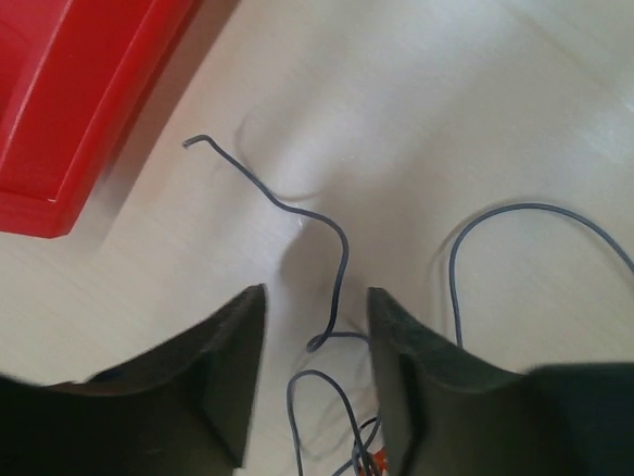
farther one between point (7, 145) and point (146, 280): Point (146, 280)
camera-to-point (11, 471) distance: 0.036 metres
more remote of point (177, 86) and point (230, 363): Point (177, 86)
